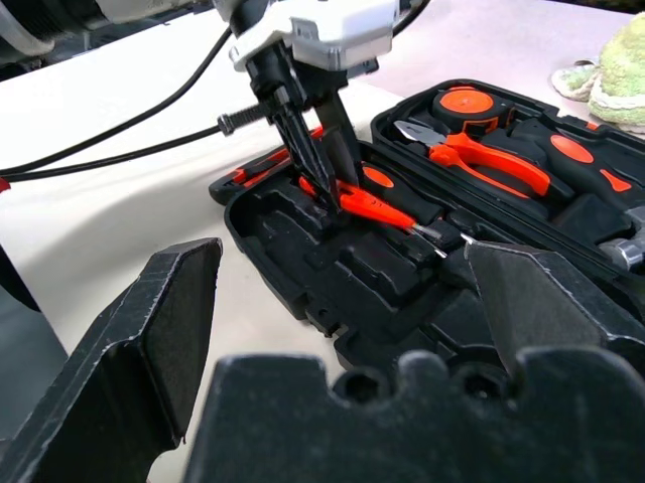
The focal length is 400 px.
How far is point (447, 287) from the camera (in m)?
0.241
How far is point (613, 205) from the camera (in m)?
0.261
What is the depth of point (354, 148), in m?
0.281
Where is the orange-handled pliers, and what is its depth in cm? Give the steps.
Location: (483, 161)
Endpoints: (394, 124), (571, 198)
Size in the image = sqrt((571 - 394)^2 + (198 - 124)^2) = 192 px
Actual size: about 14.7 cm
Depth = focal length * actual size / size in the image = 400 * 14.7 / 192 = 30.6 cm
